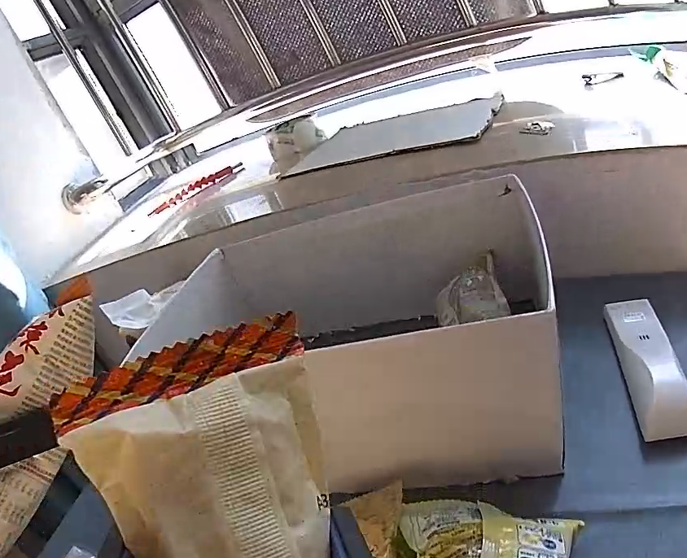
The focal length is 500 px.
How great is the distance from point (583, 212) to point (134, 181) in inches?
37.51

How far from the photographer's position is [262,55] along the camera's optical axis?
892 mm

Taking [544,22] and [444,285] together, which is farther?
[544,22]

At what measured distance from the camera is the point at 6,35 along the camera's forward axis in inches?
30.09

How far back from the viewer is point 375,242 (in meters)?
0.43

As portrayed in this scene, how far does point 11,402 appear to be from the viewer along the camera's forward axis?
17.6cm

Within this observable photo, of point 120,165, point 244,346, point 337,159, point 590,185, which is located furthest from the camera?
point 120,165

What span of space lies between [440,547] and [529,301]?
26.3 centimetres

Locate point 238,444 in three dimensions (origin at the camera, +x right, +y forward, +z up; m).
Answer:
(-0.020, 0.094, -0.033)

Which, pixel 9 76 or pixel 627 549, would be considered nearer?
pixel 627 549

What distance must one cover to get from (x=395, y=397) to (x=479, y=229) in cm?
19.8

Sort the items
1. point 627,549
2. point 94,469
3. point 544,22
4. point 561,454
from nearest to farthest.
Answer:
point 94,469 → point 627,549 → point 561,454 → point 544,22

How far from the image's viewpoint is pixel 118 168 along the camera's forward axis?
0.94 metres

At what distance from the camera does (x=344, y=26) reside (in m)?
0.82

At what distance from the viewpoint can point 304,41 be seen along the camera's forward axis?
2.796ft

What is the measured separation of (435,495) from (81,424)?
0.24 m

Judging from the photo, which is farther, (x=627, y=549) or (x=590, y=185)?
(x=590, y=185)

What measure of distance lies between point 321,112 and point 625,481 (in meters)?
0.85

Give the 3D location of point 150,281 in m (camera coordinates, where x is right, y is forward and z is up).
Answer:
(-0.242, 0.606, 0.001)

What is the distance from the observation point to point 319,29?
32.78 inches

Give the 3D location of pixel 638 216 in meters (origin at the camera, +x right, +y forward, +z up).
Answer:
(0.267, 0.394, 0.070)

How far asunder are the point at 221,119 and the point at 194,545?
38.87 inches

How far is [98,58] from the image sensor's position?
3.346ft
